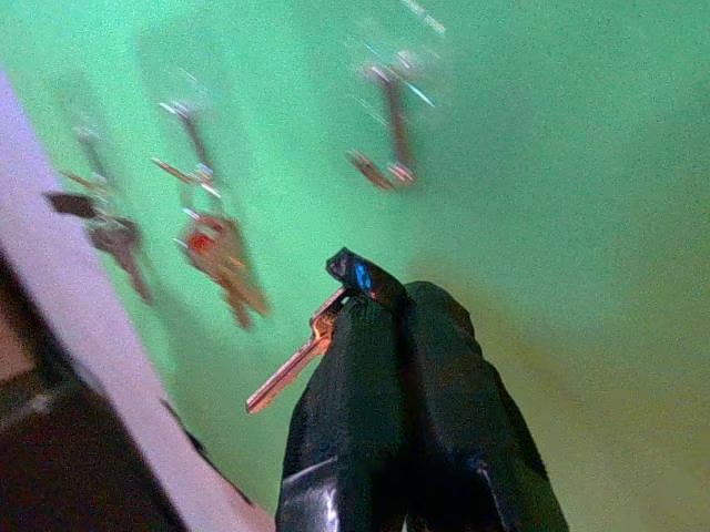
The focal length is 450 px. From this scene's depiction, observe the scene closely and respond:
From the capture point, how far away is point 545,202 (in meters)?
0.09

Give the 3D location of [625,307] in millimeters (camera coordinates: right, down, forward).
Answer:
(51, 9, 84)

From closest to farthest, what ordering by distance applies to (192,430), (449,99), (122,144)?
(449,99) < (122,144) < (192,430)

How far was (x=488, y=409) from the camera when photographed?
0.209 feet

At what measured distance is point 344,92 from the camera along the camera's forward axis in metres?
0.10

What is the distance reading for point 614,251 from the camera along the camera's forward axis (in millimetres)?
81

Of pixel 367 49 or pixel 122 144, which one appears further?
pixel 122 144

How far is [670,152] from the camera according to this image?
0.07 meters

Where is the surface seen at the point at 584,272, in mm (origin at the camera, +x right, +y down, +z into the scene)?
(44, 2, 86)

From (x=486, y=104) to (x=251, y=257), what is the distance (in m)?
0.10

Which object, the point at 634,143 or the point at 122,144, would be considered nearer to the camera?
the point at 634,143

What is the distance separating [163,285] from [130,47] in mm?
129

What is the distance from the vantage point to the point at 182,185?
168mm

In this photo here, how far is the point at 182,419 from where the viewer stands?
0.40 m

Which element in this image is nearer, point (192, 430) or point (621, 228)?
point (621, 228)

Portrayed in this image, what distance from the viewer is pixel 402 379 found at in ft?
0.23

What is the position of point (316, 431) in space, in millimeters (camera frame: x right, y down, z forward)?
(-5, 23, 62)

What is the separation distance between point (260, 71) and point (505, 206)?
71 mm

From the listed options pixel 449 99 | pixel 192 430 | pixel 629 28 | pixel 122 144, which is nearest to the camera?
pixel 629 28

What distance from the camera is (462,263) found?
102 mm

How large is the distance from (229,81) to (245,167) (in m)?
0.03

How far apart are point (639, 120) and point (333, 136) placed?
0.06m
